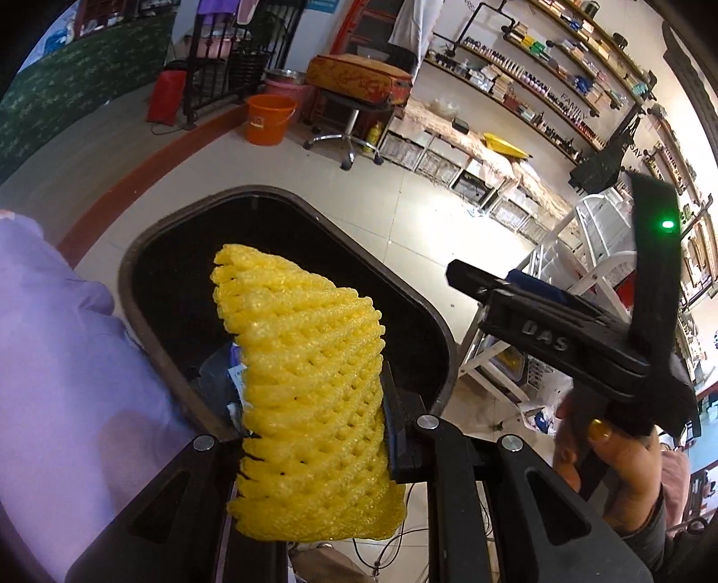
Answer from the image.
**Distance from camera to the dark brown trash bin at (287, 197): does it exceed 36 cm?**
No

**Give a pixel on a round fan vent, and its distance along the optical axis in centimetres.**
Round fan vent not found

